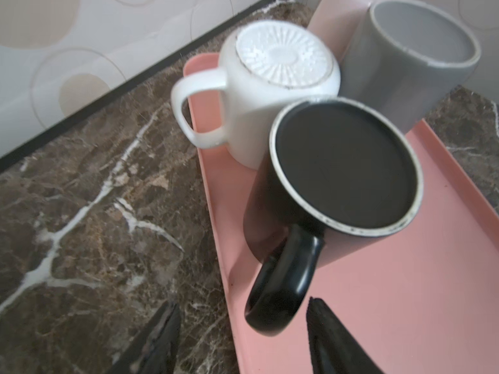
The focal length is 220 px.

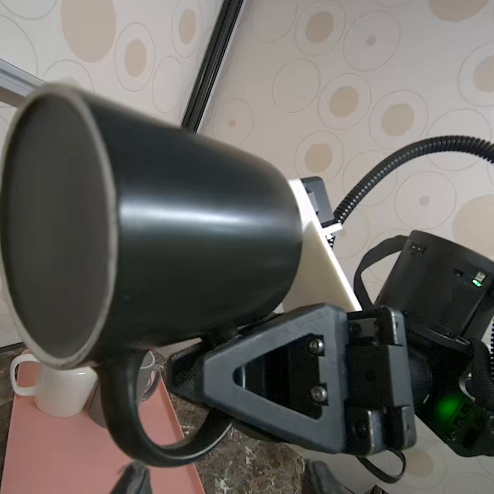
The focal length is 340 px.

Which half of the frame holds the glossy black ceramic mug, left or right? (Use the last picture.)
Left.
